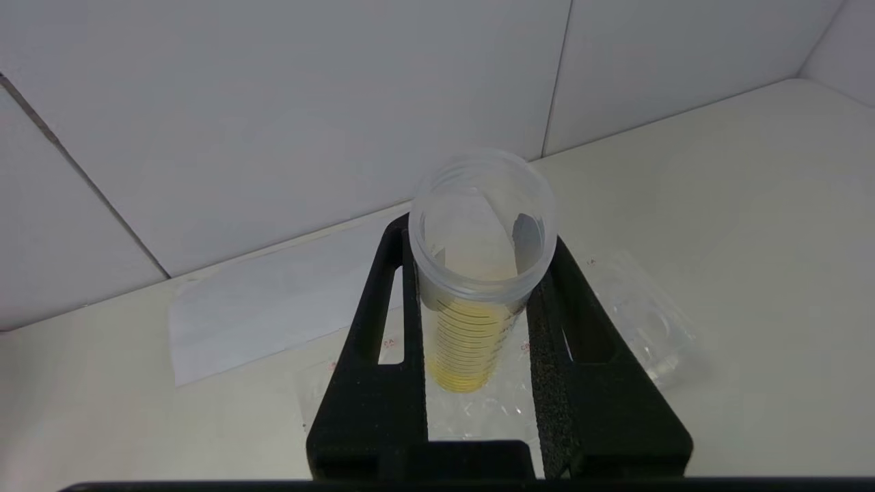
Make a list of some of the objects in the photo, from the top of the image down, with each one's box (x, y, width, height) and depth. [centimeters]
white paper sheet: [168, 216, 228, 170]; 37.2 cm
clear plastic bag: [580, 251, 115, 138]; 35.1 cm
clear plastic bag: [295, 308, 248, 170]; 31.3 cm

